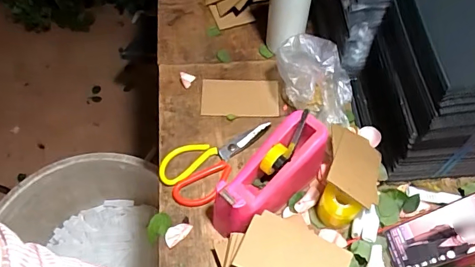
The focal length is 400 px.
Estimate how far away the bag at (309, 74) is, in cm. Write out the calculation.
Edge pixels: (302, 34), (327, 125)
True size ~ 16.0 cm
Size in pixels = sqrt((327 - 302)**2 + (125 - 34)**2) = 94 px
Depth = focal length * true size / size in pixels = 400 * 16.0 / 94 = 68.1 cm
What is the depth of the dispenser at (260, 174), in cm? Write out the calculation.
Edge pixels: (323, 123), (220, 235)
True size ~ 22.5 cm
Size in pixels = sqrt((323 - 220)**2 + (235 - 123)**2) = 152 px
Depth = focal length * true size / size in pixels = 400 * 22.5 / 152 = 59.2 cm
